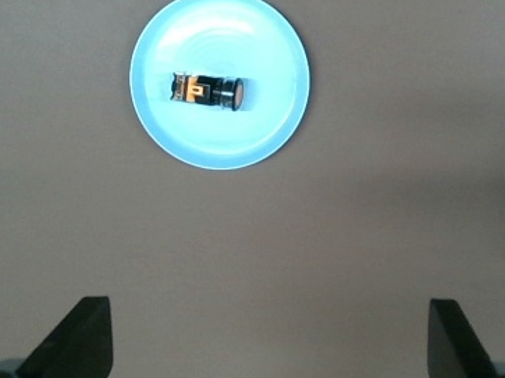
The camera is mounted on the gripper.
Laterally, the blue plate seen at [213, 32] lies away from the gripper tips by 84 mm left.
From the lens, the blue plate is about 563 mm away.
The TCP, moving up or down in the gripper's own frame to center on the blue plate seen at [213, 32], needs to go 124 mm up.
